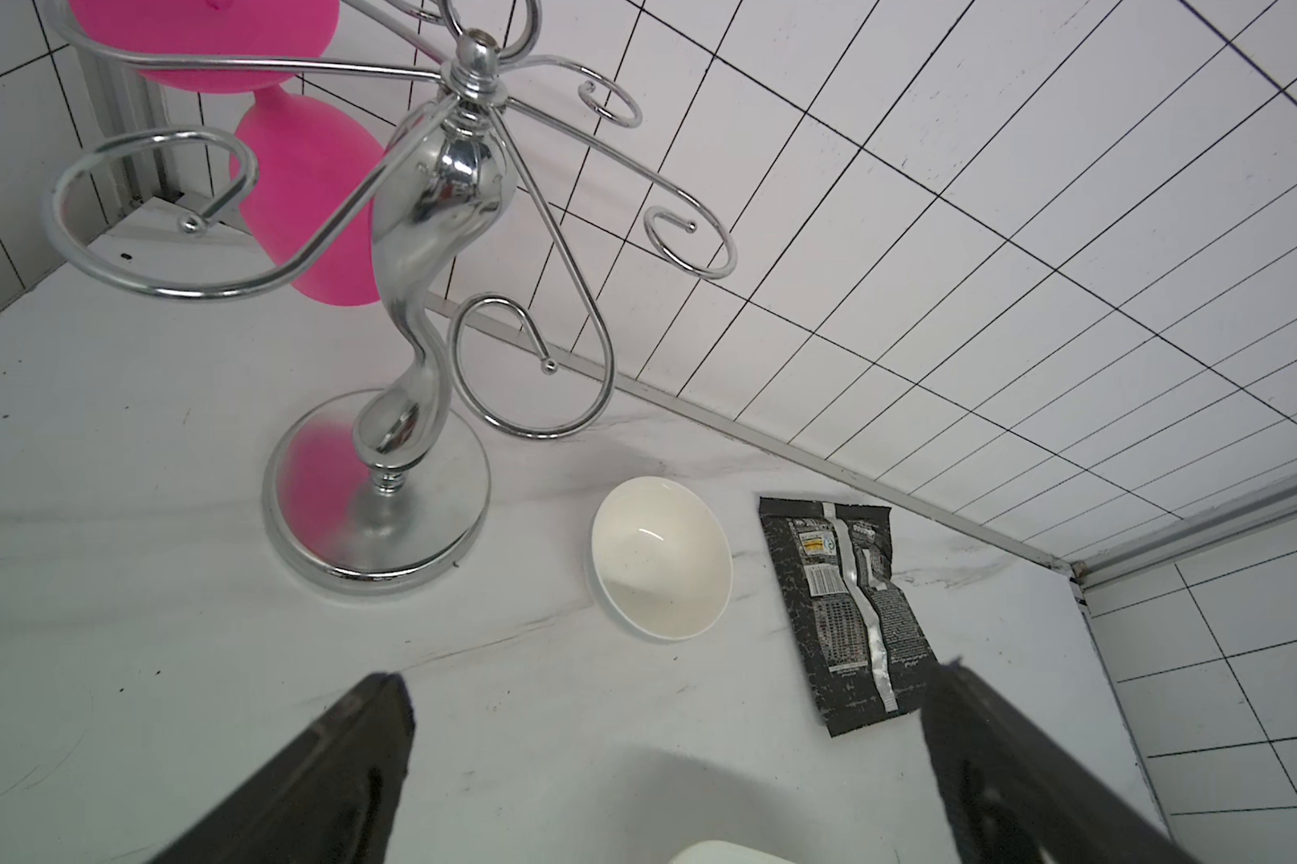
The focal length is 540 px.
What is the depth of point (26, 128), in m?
0.373
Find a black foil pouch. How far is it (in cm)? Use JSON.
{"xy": [868, 658], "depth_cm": 50.7}
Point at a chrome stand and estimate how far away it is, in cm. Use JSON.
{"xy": [376, 494], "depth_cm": 39.2}
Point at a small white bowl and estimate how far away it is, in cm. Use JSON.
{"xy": [659, 554], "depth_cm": 46.3}
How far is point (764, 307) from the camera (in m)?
0.528
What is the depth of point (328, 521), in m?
0.368
